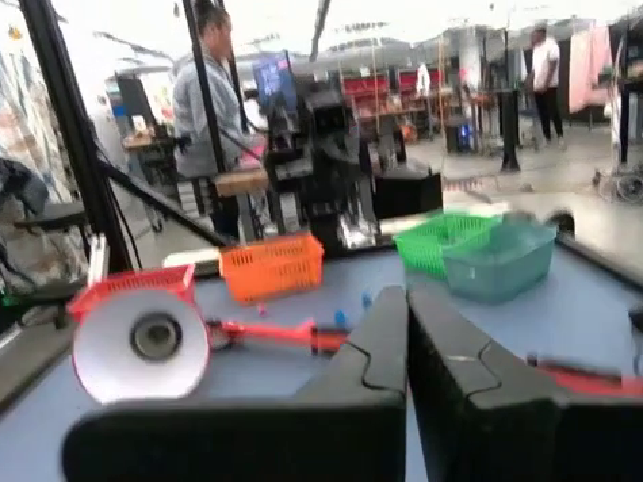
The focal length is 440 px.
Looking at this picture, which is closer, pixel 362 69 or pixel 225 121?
pixel 225 121

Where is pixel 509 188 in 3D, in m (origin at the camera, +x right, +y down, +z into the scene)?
(1.820, -0.504, 4.090)

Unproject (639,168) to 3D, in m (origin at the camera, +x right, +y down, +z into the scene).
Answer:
(2.617, -0.596, 3.366)

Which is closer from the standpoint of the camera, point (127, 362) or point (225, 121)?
point (127, 362)

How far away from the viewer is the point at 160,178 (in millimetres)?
2184

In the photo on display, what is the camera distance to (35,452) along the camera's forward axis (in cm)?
41.7

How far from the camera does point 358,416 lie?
0.035 metres

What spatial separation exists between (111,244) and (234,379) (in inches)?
16.23

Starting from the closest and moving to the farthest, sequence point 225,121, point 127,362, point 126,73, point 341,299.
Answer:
1. point 127,362
2. point 341,299
3. point 225,121
4. point 126,73

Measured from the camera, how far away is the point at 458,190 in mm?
4306

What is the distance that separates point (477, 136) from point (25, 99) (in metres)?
4.354

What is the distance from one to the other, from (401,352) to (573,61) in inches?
226.44

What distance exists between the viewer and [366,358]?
0.070 m

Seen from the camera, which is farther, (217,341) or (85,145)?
(85,145)

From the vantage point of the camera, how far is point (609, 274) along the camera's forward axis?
0.533 m

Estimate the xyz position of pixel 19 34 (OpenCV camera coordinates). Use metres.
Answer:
(-2.119, -1.458, 3.270)

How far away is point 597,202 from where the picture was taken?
3524mm

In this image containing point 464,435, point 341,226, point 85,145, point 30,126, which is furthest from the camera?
point 30,126

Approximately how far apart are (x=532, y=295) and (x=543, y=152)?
17.970 feet

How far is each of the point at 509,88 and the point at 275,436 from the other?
556.2 cm

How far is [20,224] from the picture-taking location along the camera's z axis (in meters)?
2.903

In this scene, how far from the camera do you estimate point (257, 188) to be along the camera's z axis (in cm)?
208.8

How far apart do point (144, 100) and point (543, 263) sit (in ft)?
16.594
